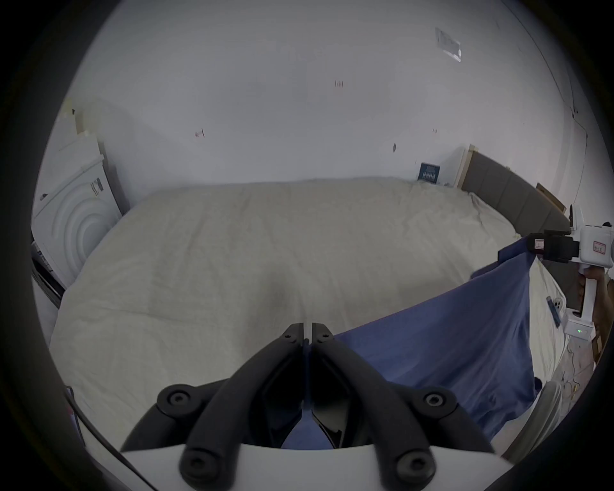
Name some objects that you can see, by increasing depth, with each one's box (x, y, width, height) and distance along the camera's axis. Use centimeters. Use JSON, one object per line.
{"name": "beige bed sheet", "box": [50, 178, 510, 270], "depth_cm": 33.8}
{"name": "dark blue box", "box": [418, 163, 22, 20], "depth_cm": 93.1}

